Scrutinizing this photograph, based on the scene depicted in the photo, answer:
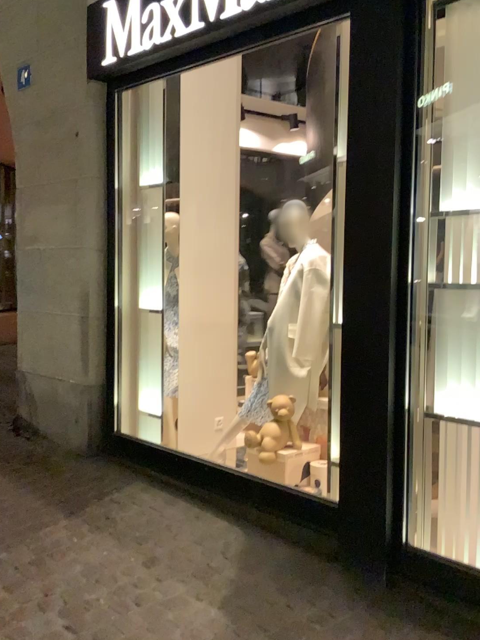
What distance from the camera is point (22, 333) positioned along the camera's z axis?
176 inches

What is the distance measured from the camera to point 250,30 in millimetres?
3397

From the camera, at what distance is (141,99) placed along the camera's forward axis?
4.57 meters

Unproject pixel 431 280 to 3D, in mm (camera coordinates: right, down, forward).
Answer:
(862, -177, 3190)

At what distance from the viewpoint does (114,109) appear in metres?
4.51

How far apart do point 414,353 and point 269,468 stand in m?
1.30

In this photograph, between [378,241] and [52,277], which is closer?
[378,241]

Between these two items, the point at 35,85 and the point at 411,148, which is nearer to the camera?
the point at 411,148

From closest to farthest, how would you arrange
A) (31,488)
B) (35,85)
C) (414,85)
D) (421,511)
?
(414,85) < (421,511) < (31,488) < (35,85)

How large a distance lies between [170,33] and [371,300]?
6.09ft

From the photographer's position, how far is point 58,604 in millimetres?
2669

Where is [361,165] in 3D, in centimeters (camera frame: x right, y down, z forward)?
(50, -64, 289)

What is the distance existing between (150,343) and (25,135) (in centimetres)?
158

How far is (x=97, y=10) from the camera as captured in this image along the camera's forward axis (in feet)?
13.8

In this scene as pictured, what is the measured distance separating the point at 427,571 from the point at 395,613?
0.74ft

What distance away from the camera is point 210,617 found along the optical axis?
264 cm

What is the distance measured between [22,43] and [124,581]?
11.0ft

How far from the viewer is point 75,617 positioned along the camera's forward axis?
102 inches

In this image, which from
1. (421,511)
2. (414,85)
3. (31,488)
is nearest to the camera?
(414,85)

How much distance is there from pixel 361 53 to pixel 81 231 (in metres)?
2.23

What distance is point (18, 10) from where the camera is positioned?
14.5ft

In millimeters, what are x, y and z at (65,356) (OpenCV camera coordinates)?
(-1104, 232, 4409)

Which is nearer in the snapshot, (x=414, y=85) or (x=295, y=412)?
(x=414, y=85)
